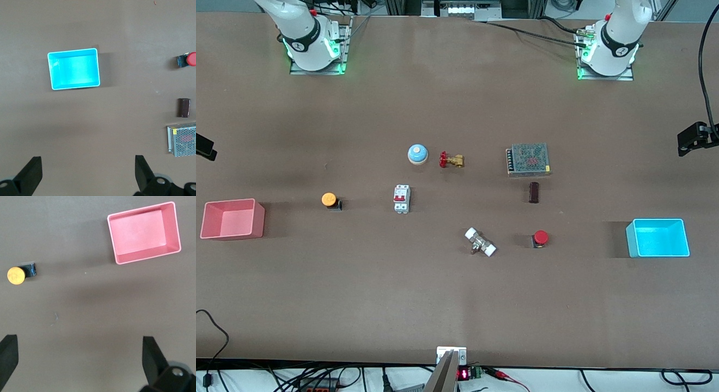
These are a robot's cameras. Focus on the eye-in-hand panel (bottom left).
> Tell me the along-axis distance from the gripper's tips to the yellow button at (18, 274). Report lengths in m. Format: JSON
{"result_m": 0.296}
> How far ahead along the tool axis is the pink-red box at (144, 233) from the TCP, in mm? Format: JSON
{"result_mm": 366}
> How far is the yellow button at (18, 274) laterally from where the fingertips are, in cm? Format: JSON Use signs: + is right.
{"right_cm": -15.4}
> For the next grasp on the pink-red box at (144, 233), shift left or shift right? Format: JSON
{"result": "right"}
